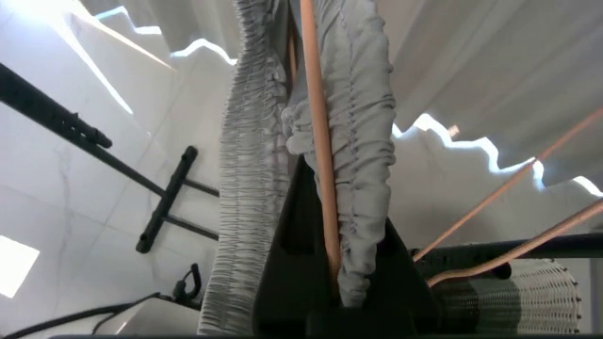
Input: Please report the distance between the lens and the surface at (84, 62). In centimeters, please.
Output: 123.6 cm.
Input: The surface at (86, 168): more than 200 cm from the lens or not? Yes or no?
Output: No.
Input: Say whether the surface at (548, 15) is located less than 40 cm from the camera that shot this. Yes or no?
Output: No.
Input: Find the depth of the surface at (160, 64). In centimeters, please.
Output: 125.4 cm.
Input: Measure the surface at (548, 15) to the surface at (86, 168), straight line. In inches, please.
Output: 57.0 in.
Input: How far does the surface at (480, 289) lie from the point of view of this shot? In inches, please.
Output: 35.6 in.
